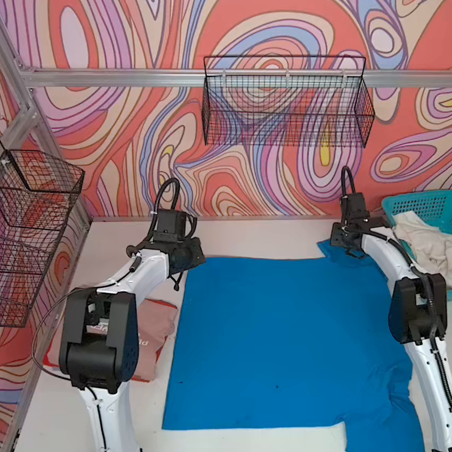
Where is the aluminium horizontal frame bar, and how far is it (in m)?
(202, 78), 0.895 m
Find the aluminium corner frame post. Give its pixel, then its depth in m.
(51, 135), 1.030 m
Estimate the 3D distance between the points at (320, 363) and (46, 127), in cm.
90.9
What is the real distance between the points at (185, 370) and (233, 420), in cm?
15.9
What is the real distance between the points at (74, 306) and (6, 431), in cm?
55.3
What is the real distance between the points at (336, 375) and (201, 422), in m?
0.317
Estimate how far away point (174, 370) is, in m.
0.909
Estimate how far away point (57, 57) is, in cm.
89.9
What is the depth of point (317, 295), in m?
1.063
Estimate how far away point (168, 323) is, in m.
0.959
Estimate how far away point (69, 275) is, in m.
1.149
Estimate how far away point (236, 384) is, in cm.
89.0
